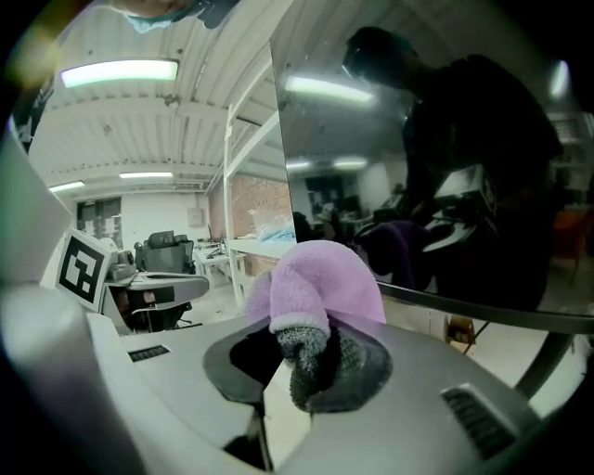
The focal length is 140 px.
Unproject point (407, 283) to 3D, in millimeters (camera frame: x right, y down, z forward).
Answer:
(104, 43, 114)

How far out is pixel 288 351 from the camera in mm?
64

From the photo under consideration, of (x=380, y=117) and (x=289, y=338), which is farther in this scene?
(x=380, y=117)

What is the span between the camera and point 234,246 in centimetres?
75.0

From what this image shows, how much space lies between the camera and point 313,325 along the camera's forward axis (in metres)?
0.068

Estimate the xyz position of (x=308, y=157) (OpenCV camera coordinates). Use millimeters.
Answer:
(12, -126, 200)

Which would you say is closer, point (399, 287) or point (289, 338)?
point (289, 338)

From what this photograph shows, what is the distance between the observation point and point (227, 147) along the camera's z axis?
0.767 meters

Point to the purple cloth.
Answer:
(320,288)

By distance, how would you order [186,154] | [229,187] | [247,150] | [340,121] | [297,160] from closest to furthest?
[340,121] < [297,160] < [247,150] < [229,187] < [186,154]

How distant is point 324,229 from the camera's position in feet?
0.675

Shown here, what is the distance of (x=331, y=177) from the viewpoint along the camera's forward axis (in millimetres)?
173

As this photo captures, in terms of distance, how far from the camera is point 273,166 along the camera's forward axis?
2.529 feet

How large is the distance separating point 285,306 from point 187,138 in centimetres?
373.6

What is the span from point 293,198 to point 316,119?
0.137 m

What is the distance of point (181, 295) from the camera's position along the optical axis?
0.134m

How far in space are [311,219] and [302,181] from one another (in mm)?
67

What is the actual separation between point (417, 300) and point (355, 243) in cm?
9.1
